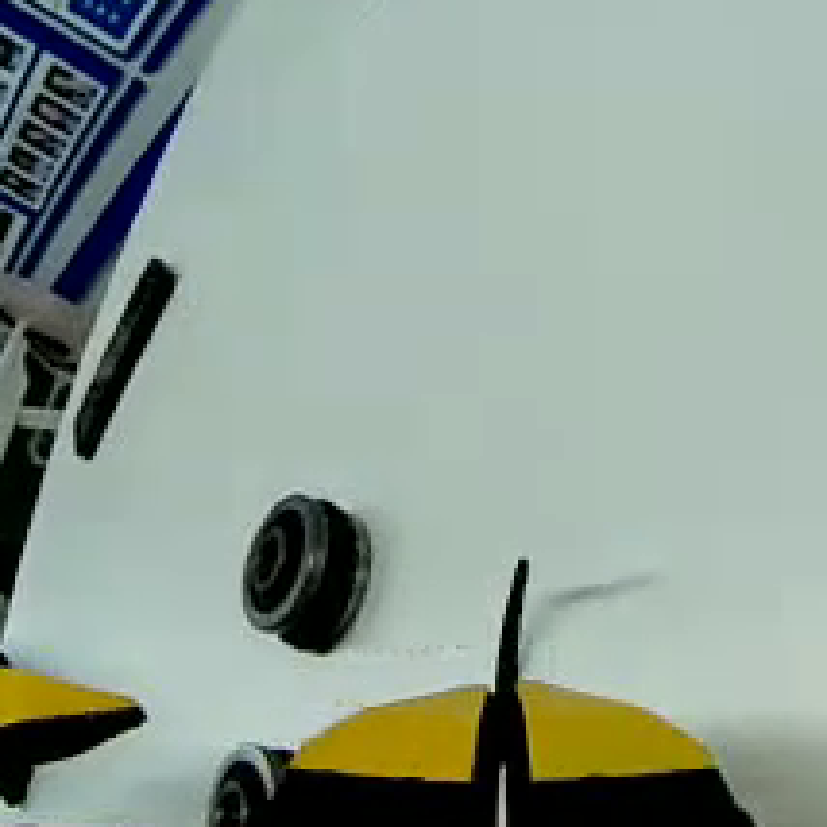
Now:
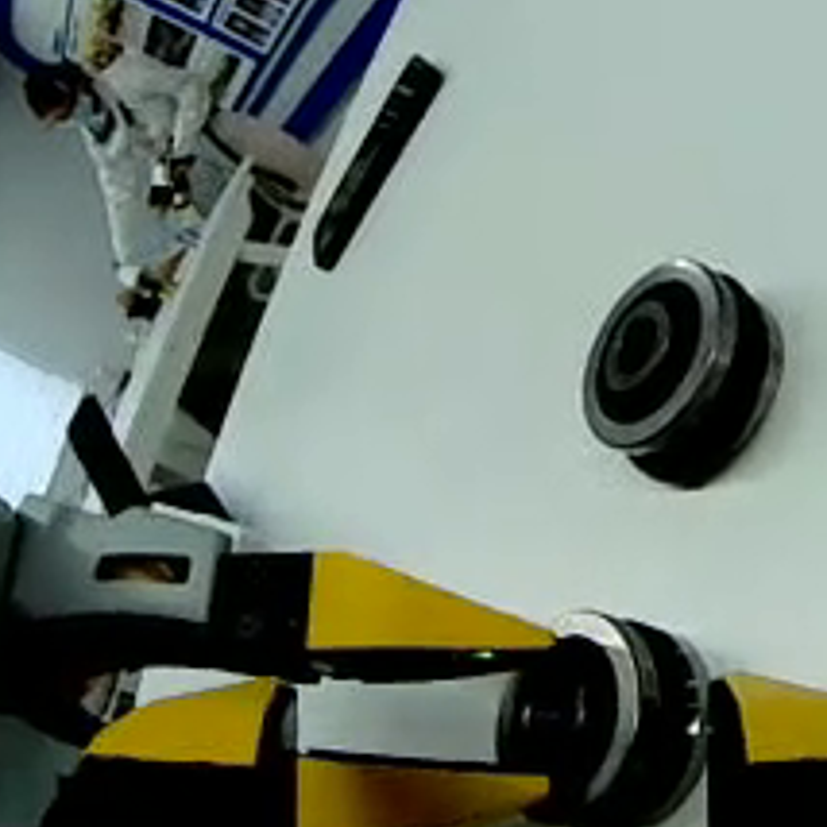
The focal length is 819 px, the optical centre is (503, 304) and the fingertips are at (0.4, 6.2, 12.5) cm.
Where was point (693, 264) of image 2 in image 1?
[303, 499]
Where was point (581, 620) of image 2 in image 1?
[244, 749]
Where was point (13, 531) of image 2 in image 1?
out of view
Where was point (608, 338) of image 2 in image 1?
[253, 551]
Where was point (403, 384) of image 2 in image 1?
[143, 567]
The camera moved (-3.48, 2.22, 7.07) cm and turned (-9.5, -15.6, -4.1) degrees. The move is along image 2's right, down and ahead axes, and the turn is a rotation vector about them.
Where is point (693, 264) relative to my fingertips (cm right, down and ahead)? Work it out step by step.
Same point in image 1: (303, 499)
Lens distortion: too large to triangulate
Depth ≈ 16.1 cm
Right of the camera = (x − centre x) × depth ÷ focal length = (693 − 503) × 16.1 ÷ 819 = 3.7 cm
Down from the camera = (y − centre y) × depth ÷ focal length = (264 − 304) × 16.1 ÷ 819 = -0.8 cm
From the fingertips = (right, down, depth) − fingertips = (3.7, -0.8, 16.1) − (0.4, 6.2, 12.5) = (3.3, -7.0, 3.6) cm
Between the fingers? no
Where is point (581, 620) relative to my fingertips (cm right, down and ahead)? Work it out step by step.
Same point in image 1: (244, 749)
Lens distortion: too large to triangulate
Depth ≈ 14.0 cm
Right of the camera ≈ 1.4 cm
Down from the camera ≈ 5.7 cm
From the fingertips = (right, down, depth) − fingertips = (1.4, 5.7, 14.0) − (0.4, 6.2, 12.5) = (1.0, -0.5, 1.5) cm
Between the fingers? maybe
